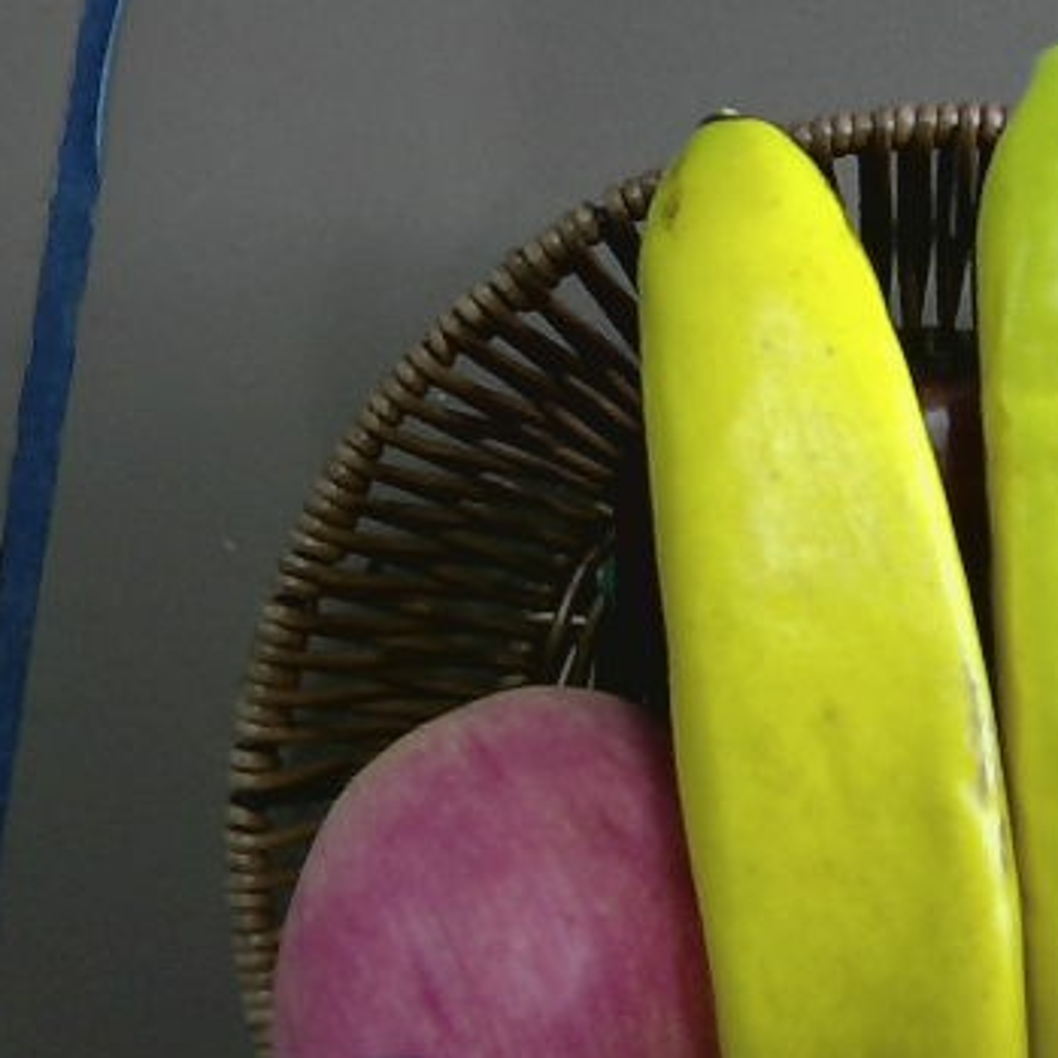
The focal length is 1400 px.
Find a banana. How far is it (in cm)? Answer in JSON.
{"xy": [823, 653], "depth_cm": 16.3}
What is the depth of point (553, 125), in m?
0.274
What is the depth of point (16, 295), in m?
0.285
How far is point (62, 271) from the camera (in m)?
0.284
